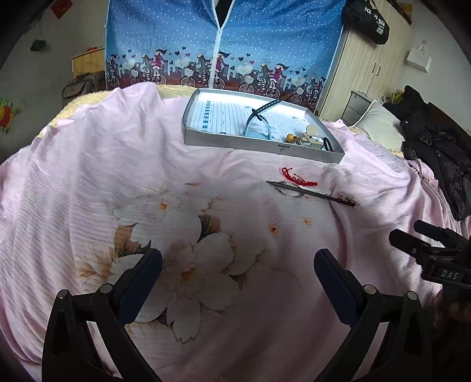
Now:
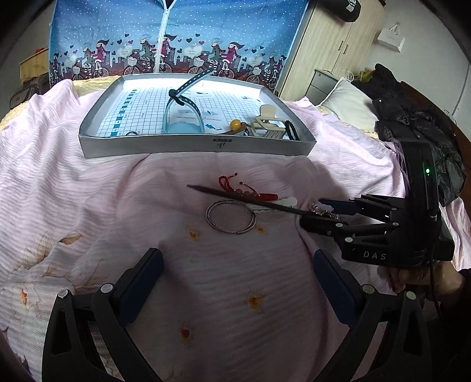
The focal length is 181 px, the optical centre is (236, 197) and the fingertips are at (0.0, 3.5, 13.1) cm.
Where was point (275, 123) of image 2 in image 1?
[316, 138]
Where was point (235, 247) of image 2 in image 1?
[295, 205]
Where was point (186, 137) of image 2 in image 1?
[261, 141]
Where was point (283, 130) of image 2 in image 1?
[322, 144]
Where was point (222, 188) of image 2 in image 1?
[283, 175]
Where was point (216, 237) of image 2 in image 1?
[283, 198]
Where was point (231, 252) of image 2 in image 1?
[293, 207]
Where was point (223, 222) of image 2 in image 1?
[286, 192]
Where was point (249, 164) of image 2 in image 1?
[299, 164]
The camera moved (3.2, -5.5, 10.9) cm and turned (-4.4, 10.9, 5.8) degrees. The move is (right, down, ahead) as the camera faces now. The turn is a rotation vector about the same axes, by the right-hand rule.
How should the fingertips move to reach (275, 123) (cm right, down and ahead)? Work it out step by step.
Same point in image 1: (316, 138)
Lens distortion: too large to triangulate
Depth by eye ≈ 30.4 cm
Right of the camera ≈ 7.1 cm
Down from the camera ≈ -13.6 cm
Offset = (right, down, depth) − fingertips = (7.1, -13.6, 30.4) − (0.0, 3.5, 13.1) = (7.1, -17.1, 17.3) cm
Between the fingers? no
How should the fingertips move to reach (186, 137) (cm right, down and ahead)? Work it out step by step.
Same point in image 1: (261, 141)
Lens distortion: too large to triangulate
Depth by eye ≈ 19.4 cm
Right of the camera ≈ -5.8 cm
Down from the camera ≈ -7.0 cm
Offset = (right, down, depth) − fingertips = (-5.8, -7.0, 19.4) − (0.0, 3.5, 13.1) = (-5.8, -10.5, 6.3) cm
Between the fingers? no
